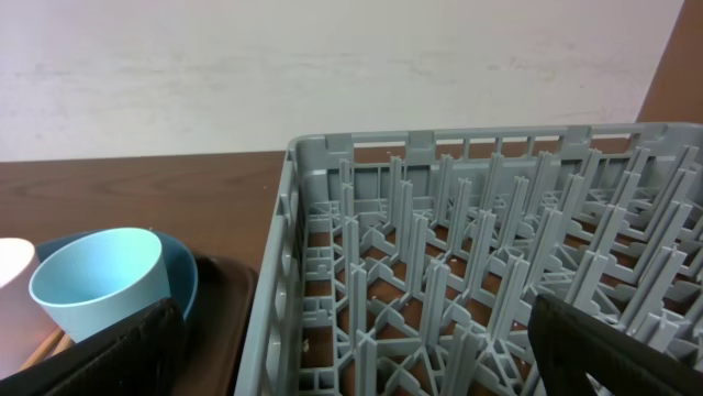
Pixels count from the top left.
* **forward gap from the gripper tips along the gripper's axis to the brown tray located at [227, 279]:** 20.6 cm
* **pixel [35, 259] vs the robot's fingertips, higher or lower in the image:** higher
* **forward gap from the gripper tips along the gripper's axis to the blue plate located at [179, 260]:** 18.2 cm
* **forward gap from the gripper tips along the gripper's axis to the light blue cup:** 14.5 cm
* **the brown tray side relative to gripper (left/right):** left
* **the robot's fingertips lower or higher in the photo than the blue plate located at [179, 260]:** lower
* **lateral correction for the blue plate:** left
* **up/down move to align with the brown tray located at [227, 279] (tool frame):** 14.5 cm down
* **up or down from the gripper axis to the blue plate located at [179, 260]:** down
